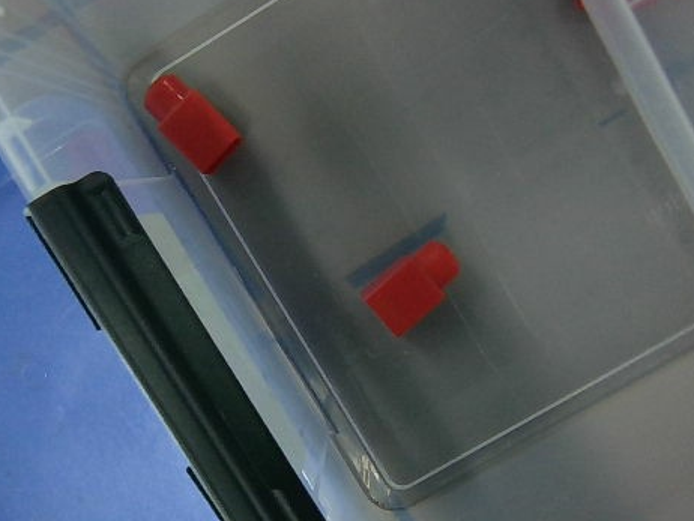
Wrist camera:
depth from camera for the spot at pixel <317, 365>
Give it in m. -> Roughly 0.443 metres.
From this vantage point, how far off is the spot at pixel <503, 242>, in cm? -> Roughly 44.1 centimetres.
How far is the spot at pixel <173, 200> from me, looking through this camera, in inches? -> Roughly 16.4 inches.
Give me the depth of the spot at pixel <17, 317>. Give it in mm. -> Roughly 433 millimetres.
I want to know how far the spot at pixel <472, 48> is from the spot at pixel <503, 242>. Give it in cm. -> Roughly 11.9 centimetres.
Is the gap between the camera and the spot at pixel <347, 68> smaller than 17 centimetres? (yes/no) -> No.
